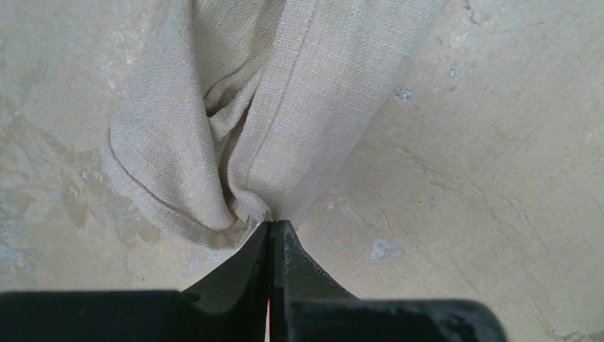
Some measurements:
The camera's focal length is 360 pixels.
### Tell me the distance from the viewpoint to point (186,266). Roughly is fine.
Somewhere near 20 centimetres.

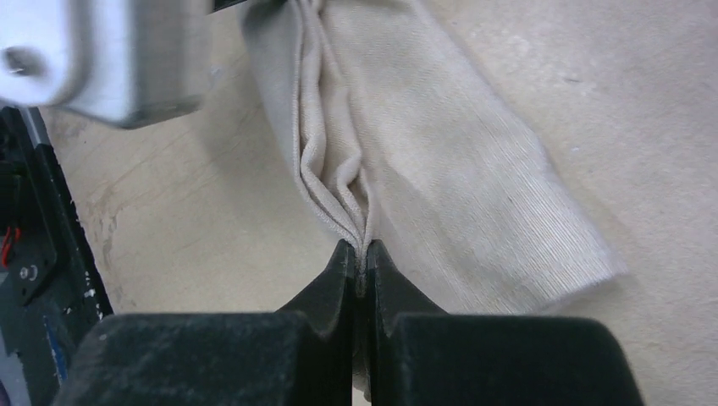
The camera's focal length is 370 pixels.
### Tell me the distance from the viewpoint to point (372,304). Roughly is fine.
Somewhere near 8 centimetres.

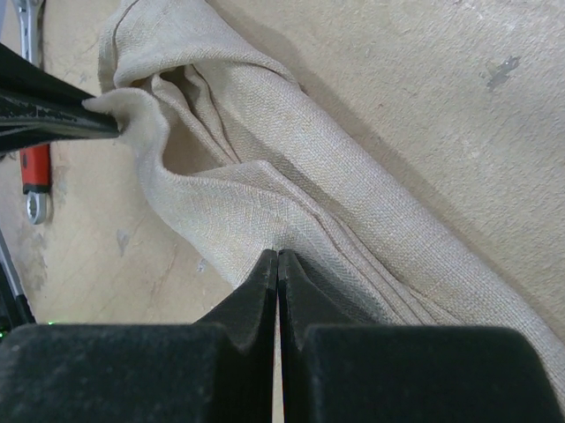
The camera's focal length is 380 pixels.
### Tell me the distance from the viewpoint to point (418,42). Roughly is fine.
Somewhere near 13 centimetres.

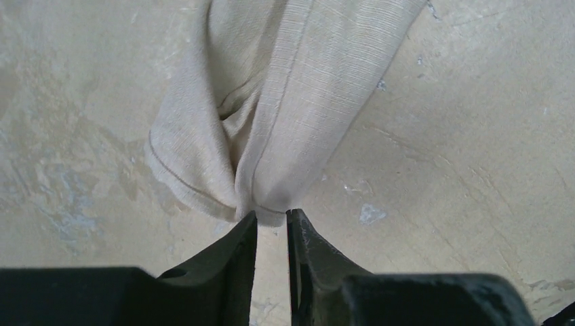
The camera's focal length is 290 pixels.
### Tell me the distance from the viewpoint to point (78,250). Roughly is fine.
Somewhere near 22 centimetres.

